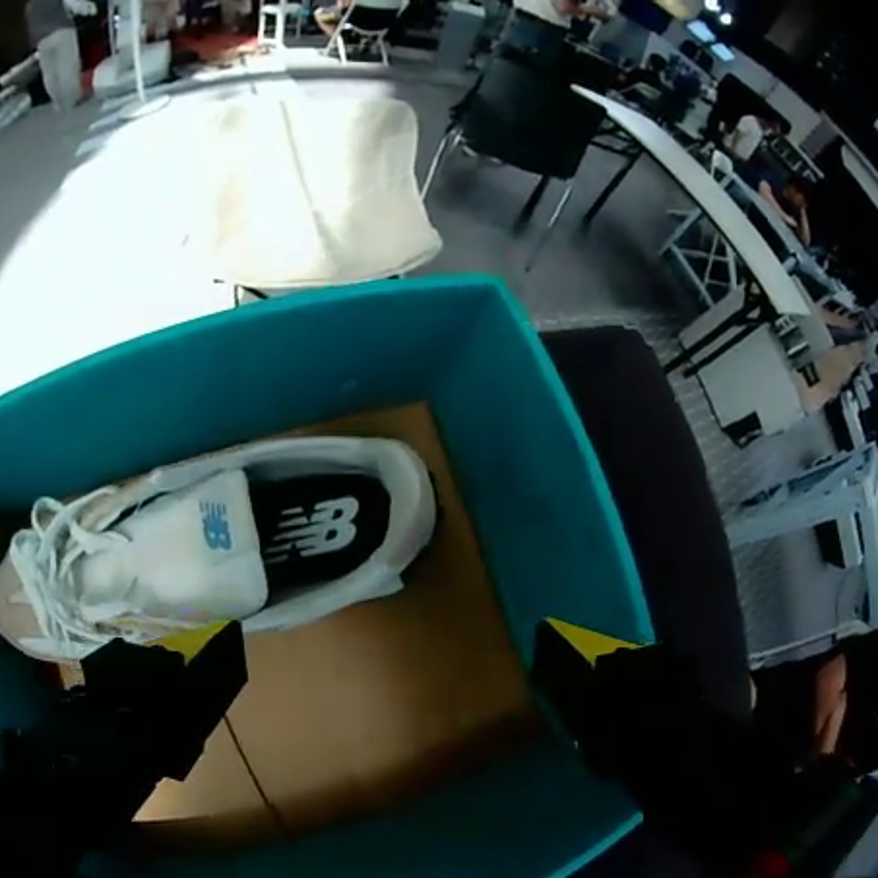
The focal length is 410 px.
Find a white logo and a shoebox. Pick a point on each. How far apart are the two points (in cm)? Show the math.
White logo: pixel (314, 533), depth ≈ 22.5 cm
Shoebox: pixel (396, 785), depth ≈ 22.9 cm
Offset in the image plane ≈ 19.3 cm
Depth offset = 22.9 − 22.5 = 0.4 cm
Distance = √(offset in the image plane² + depth offset²) = √(19.3² + 0.4²) = 19.3 cm
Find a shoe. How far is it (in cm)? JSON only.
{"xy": [272, 533], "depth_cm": 21.9}
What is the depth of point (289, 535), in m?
0.222
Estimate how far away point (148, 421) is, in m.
0.194
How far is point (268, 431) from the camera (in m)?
0.270
